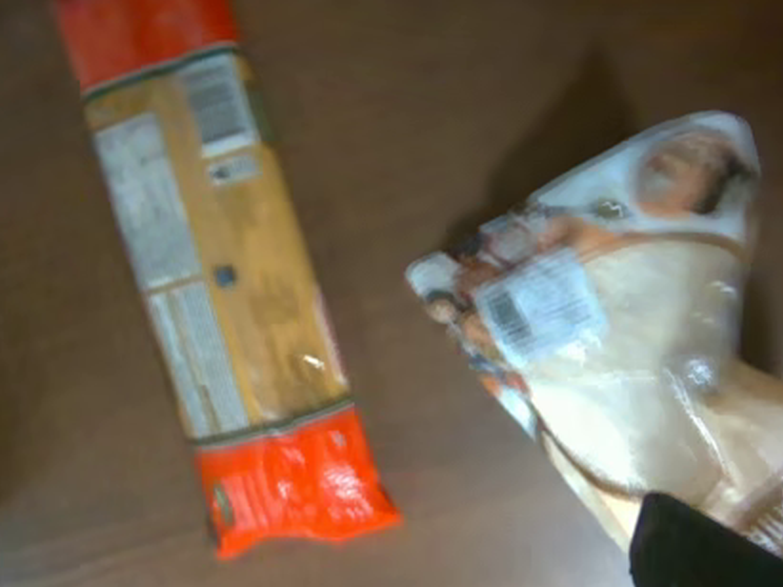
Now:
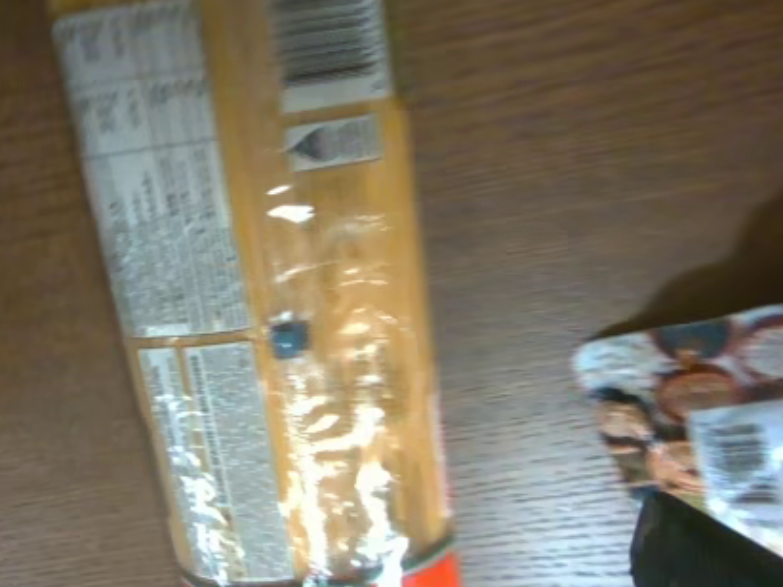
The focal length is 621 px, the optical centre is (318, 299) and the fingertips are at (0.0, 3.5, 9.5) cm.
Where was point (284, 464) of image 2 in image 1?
[233, 351]
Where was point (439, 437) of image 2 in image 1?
[325, 329]
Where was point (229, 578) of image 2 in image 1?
[212, 433]
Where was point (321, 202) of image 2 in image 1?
[230, 201]
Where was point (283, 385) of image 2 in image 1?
[225, 303]
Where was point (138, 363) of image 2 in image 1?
[148, 305]
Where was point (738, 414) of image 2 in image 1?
[500, 287]
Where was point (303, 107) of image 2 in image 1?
[214, 154]
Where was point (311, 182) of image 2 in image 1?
[223, 190]
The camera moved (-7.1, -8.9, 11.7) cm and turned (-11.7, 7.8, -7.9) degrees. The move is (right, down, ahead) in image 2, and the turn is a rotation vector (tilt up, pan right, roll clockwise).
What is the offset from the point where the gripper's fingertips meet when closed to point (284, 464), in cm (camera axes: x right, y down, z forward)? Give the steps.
Match in image 1: (233, 351)
Lens distortion: small
Without the rotation = (233, 351) rotated by (11.7, -7.8, 7.9) degrees = (146, 205)
Disparity in y = 205 - 464 = -259 px
Pixels from centre = 205 - 299 = -94 px
Depth = (focal length * move down - pixels from centre * move ahead) / disparity = (621 * (-8.9) - (-94) * 11.7) / (-259) = (-5526.9 - (-1099.8)) / (-259) = -4427.1 / (-259) = 17.1 cm
Right of the camera = (x - centre x) * depth / focal length = (284 - 318) * 17.1 / 621 = -0.9 cm
Down from the camera = (y - centre y) * depth / focal length = (464 - 299) * 17.1 / 621 = 4.5 cm
Offset = (right, down, depth) - fingertips = (-0.9, 4.5, 17.1) - (0.0, 3.5, 9.5) = (-0.9, 1.0, 7.6) cm
Would closing now pinch that exact spot? no
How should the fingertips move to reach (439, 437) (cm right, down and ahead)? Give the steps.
Match in image 1: (325, 329)
Lens distortion: small
Without the rotation = (325, 329) rotated by (11.7, -7.8, 7.9) degrees = (244, 196)
Disparity in y = 196 - 437 = -241 px
Pixels from centre = 196 - 299 = -103 px
Depth = (focal length * move down - pixels from centre * move ahead) / disparity = (621 * (-8.9) - (-103) * 11.7) / (-241) = (-5526.9 - (-1205.1)) / (-241) = -4321.8 / (-241) = 17.9 cm
Right of the camera = (x - centre x) * depth / focal length = (439 - 318) * 17.9 / 621 = 3.5 cm
Down from the camera = (y - centre y) * depth / focal length = (437 - 299) * 17.9 / 621 = 4.0 cm
Offset = (right, down, depth) - fingertips = (3.5, 4.0, 17.9) - (0.0, 3.5, 9.5) = (3.5, 0.5, 8.4) cm
Would closing now pinch that exact spot? no
